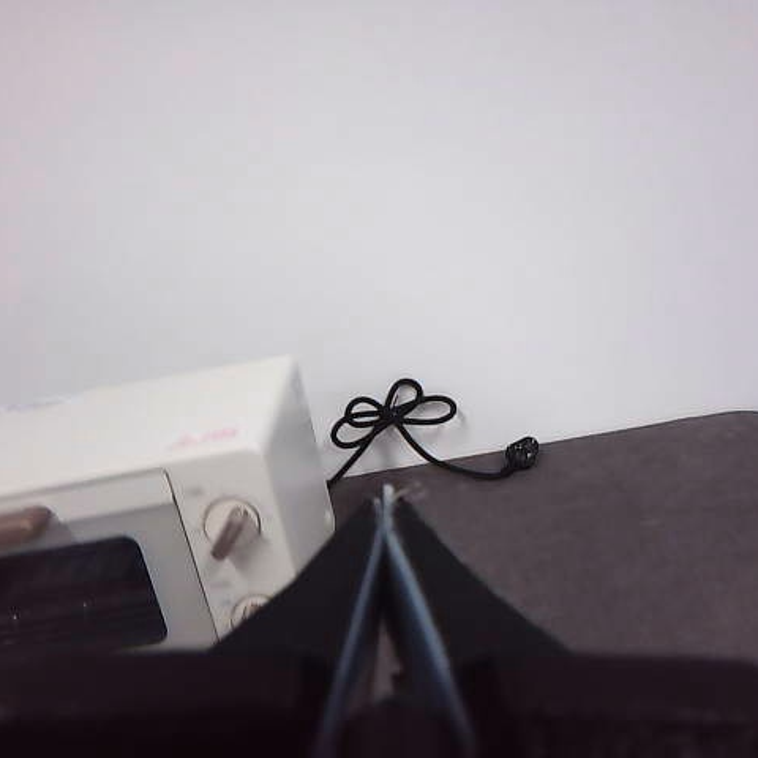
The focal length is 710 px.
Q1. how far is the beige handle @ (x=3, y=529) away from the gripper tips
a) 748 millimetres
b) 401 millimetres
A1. b

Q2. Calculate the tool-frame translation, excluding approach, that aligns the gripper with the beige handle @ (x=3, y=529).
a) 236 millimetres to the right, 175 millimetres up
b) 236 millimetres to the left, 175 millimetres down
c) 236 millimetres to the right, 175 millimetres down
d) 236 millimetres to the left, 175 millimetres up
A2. b

